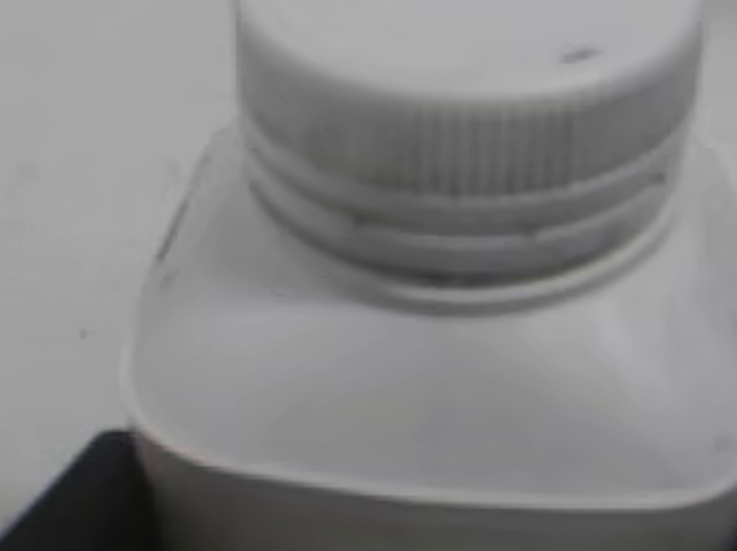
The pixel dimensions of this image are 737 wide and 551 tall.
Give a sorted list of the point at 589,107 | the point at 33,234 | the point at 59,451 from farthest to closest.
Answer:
the point at 33,234
the point at 59,451
the point at 589,107

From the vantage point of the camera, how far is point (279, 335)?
0.349 feet

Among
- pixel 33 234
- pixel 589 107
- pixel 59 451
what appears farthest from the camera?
pixel 33 234

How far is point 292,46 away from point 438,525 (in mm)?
39

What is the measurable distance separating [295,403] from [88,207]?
0.596 ft

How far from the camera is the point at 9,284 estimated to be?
25.9 cm

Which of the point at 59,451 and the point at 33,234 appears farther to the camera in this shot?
the point at 33,234

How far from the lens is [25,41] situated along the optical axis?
0.326m

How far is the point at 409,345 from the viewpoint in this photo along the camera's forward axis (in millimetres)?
103

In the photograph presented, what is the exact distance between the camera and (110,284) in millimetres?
260

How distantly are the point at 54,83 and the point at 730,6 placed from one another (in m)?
0.179

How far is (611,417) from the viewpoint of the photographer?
10.3 cm

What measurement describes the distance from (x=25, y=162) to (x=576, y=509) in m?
0.212

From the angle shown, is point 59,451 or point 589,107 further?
point 59,451

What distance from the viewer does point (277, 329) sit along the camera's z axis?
10.6cm

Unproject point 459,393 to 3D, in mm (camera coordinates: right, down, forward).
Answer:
(7, 9, 103)

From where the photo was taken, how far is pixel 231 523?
0.109 metres

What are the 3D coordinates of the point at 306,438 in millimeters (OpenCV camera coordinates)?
(-5, 13, 104)

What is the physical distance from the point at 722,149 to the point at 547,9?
20.8 cm

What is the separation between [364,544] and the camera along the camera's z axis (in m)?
0.106

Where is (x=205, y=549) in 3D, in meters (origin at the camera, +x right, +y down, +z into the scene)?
(-0.014, 0.023, 0.112)
